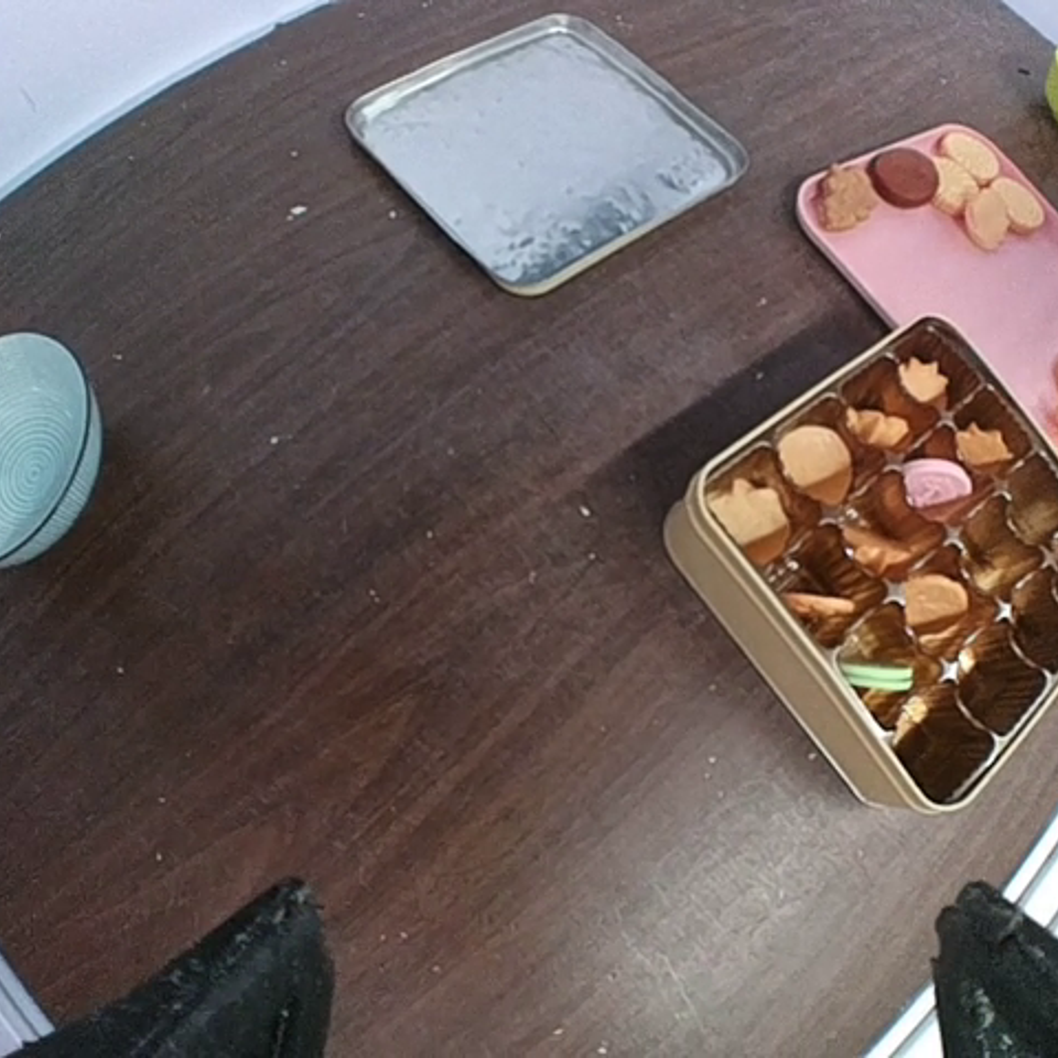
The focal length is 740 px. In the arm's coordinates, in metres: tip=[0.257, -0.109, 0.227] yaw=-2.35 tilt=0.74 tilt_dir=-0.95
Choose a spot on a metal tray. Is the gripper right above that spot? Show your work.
Metal tray: pixel (541, 142)
Spot straight below the gripper: (552, 825)
Error right in the image ~ -0.025 m
Error up in the image ~ 0.371 m
Image right, in the arm's axes = (cos(yaw), sin(yaw)) = (cos(-2.35), sin(-2.35)) = (-0.703, -0.711)
Image up, in the arm's axes = (-sin(yaw), cos(yaw)) = (0.711, -0.703)
Move = error right * image right + error up * image up = -0.025 * (-0.703, -0.711) + 0.371 * (0.711, -0.703) = (0.281, -0.243) m
New position = tip + move = (0.257, -0.109) + (0.281, -0.243) = (0.538, -0.352) m
Length of the move = sqrt(0.281**2 + (-0.243)**2) = 0.371 m
Lined up (within 0.02 m)? 0.371 >= 0.02, so no
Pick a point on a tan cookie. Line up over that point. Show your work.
Tan cookie: pixel (814, 452)
Spot straight below the gripper: (552, 825)
Error right in the image ~ 0.111 m
Error up in the image ~ 0.164 m
Image right, in the arm's axes = (cos(yaw), sin(yaw)) = (cos(-2.35), sin(-2.35)) = (-0.703, -0.711)
Image up, in the arm's axes = (-sin(yaw), cos(yaw)) = (0.711, -0.703)
Move = error right * image right + error up * image up = 0.111 * (-0.703, -0.711) + 0.164 * (0.711, -0.703) = (0.039, -0.194) m
New position = tip + move = (0.257, -0.109) + (0.039, -0.194) = (0.296, -0.303) m
Length of the move = sqrt(0.039**2 + (-0.194)**2) = 0.198 m
Lined up to begin with (within 0.02 m)? 0.198 >= 0.02, so no
